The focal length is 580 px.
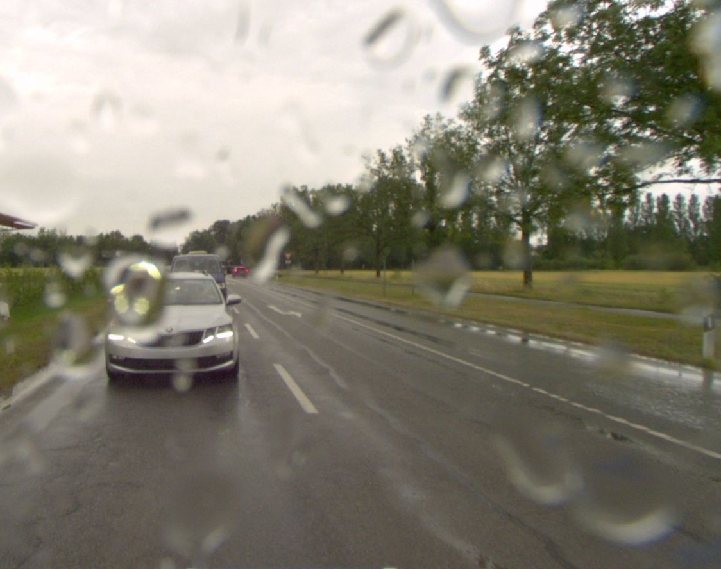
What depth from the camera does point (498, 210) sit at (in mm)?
34623

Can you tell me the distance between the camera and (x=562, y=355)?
1005cm

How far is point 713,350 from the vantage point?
12036 millimetres

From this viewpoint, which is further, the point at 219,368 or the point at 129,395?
the point at 219,368

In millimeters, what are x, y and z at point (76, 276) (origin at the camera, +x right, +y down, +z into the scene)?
(-17015, -454, 32045)

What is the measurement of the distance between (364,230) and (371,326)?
203 feet

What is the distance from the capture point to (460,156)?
109ft

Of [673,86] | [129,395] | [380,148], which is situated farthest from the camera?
[380,148]

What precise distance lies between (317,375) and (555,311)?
13259mm

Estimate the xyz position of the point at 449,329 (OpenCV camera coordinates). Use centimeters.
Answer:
(158, 92, 1283)

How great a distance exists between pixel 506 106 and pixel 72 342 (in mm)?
15535

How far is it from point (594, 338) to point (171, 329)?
28.7 feet

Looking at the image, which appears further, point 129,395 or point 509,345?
point 509,345

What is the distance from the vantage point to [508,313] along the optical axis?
17685 millimetres

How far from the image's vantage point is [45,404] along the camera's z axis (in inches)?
246

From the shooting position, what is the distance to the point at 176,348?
6.69 meters

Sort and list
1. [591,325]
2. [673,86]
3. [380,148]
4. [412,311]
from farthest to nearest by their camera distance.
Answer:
1. [380,148]
2. [673,86]
3. [412,311]
4. [591,325]

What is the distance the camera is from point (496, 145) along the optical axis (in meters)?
38.5

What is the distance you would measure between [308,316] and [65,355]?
247 inches

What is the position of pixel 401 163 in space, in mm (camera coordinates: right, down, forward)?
(2438, -9204, 46821)

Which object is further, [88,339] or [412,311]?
[412,311]

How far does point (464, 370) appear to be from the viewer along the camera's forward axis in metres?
8.17

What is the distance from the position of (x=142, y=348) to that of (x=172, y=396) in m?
0.70
